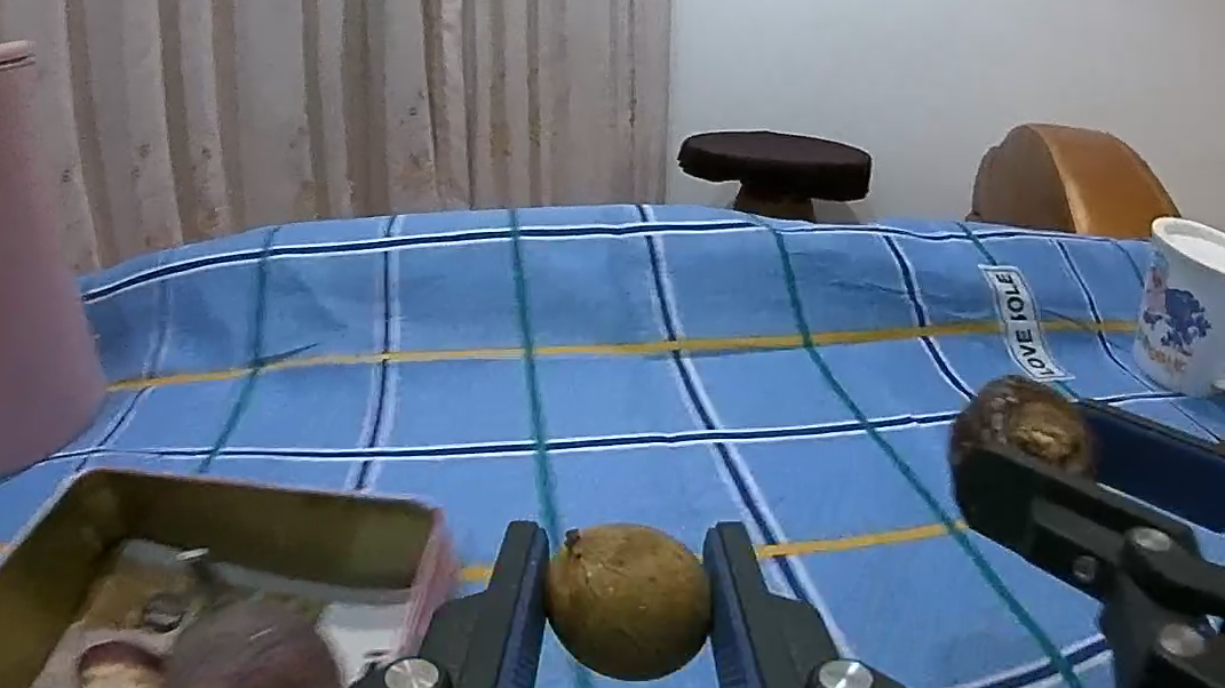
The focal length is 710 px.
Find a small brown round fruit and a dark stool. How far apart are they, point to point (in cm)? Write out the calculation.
Small brown round fruit: pixel (627, 601), depth ~ 10.4 cm
Dark stool: pixel (773, 165), depth ~ 200.9 cm
Gap across the image ~ 77.7 cm
Depth gap = 200.9 - 10.4 = 190.5 cm
Straight-line distance = sqrt(gap across the image**2 + depth gap**2) = sqrt(77.7**2 + 190.5**2) = 205.7 cm
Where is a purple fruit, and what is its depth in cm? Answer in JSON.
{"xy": [252, 660], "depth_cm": 14.4}
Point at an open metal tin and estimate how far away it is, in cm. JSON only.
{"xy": [269, 512], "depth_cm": 20.7}
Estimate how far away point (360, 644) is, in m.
0.200
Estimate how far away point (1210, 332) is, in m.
0.330
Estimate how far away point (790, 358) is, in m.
0.380
